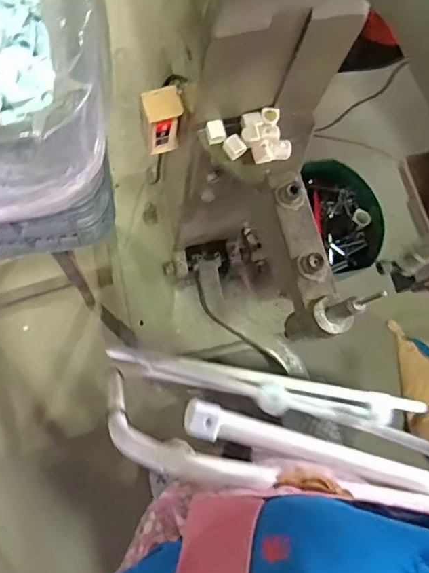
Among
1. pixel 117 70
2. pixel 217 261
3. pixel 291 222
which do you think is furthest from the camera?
pixel 117 70

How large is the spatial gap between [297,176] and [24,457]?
1.106m

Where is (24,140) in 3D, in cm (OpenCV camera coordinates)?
(-15.9, -12.1, 39.8)

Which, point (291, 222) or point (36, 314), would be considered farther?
point (36, 314)

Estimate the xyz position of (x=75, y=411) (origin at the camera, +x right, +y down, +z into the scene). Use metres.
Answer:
(-0.364, 0.314, 1.368)

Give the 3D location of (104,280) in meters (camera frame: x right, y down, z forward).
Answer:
(-0.322, -0.022, 1.470)

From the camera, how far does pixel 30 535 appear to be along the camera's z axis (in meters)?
1.307

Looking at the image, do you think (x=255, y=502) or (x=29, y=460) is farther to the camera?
(x=29, y=460)

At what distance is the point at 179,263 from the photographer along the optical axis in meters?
1.286

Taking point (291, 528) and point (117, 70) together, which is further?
point (117, 70)

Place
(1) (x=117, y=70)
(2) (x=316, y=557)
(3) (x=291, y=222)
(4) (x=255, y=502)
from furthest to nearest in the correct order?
(1) (x=117, y=70) → (3) (x=291, y=222) → (4) (x=255, y=502) → (2) (x=316, y=557)

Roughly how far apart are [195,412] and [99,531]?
1.058 metres

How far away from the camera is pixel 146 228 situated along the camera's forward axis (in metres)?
1.423

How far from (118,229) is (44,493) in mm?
684

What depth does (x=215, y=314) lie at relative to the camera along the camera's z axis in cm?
132.0

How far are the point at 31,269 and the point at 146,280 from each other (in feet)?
1.283

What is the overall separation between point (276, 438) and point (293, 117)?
1.271 ft

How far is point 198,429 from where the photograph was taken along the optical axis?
0.398 metres

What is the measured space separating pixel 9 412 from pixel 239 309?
65.8 centimetres

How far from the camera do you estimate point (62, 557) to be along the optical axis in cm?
129.1

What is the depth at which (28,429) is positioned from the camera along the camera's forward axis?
1.352 metres

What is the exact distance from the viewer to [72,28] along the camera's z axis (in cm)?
41.6

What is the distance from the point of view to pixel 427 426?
1345 mm
